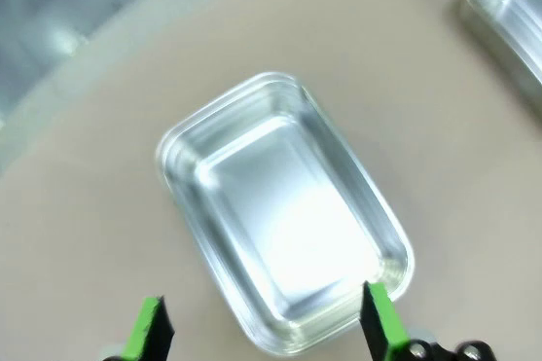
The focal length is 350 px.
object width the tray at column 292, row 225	0.130 m
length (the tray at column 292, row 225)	0.198 m
